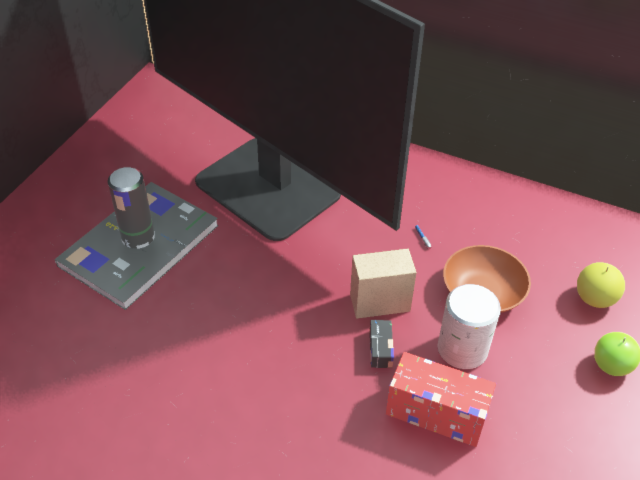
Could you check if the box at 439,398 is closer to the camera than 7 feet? yes
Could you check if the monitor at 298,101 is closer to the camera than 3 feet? no
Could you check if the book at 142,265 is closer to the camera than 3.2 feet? no
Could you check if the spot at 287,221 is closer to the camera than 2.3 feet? no
